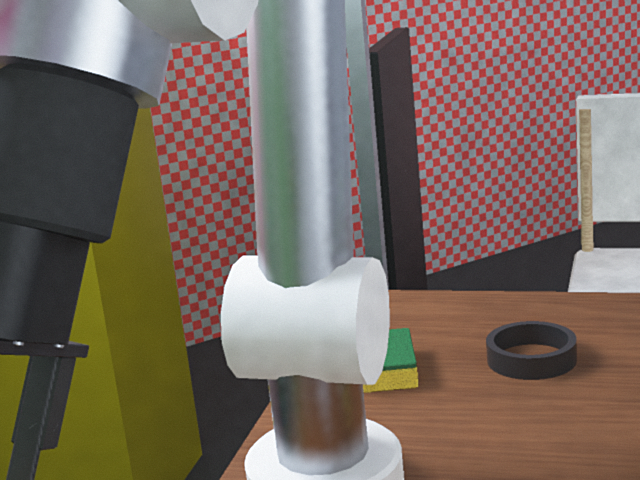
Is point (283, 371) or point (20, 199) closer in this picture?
point (20, 199)

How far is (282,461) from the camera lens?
2.908 ft

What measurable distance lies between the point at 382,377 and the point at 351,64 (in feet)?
3.361

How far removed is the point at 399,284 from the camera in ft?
9.378

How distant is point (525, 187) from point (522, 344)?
2953mm

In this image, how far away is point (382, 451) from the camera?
894 mm

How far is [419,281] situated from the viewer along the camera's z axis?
3126 millimetres

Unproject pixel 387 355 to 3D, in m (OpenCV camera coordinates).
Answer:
(0.069, 0.117, 1.085)

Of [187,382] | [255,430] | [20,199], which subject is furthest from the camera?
[187,382]

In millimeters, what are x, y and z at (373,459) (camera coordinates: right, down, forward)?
(44, 182, 884)

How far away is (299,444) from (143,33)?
0.497 m

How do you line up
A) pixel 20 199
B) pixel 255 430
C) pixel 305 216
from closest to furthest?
pixel 20 199
pixel 305 216
pixel 255 430

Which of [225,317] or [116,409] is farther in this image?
[116,409]

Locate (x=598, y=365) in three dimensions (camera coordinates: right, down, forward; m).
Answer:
(0.282, 0.127, 1.082)

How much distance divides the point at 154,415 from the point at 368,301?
1.788 meters

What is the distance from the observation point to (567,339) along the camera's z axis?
1103 mm

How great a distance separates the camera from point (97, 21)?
425mm

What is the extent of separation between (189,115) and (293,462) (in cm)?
252.9

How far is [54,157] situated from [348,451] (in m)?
0.504

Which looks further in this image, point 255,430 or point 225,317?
point 255,430

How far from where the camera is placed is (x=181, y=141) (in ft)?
10.878

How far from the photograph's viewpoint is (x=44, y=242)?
43.1 centimetres

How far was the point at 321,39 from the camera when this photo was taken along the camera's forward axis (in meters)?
0.801
